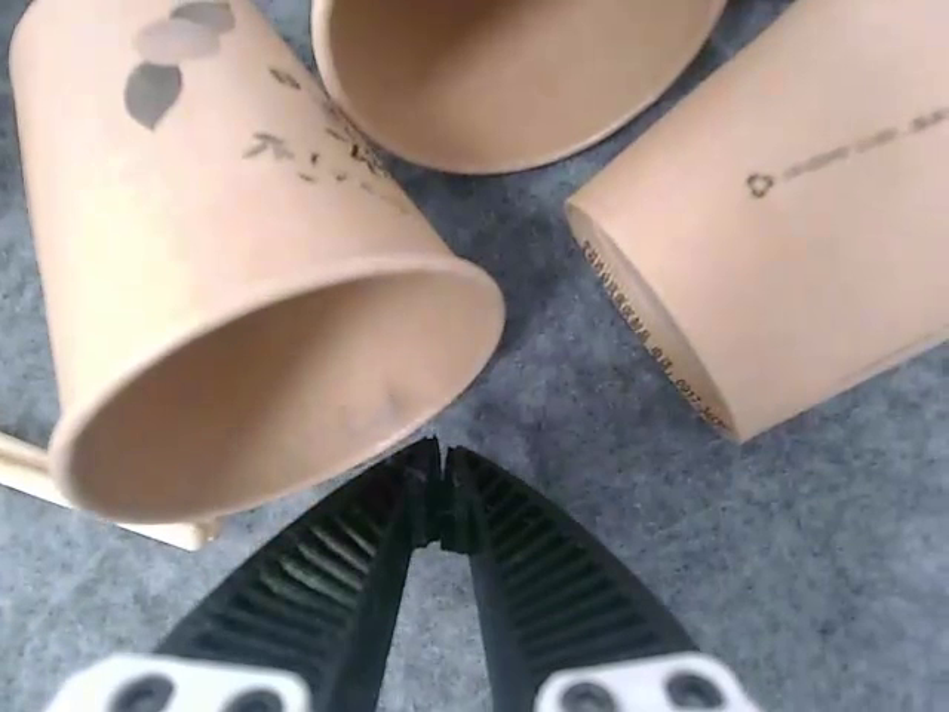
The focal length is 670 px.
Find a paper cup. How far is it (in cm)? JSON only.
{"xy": [251, 282], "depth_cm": 8.1}
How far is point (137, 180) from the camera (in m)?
0.09
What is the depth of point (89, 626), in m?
0.15
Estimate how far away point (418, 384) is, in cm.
14.5
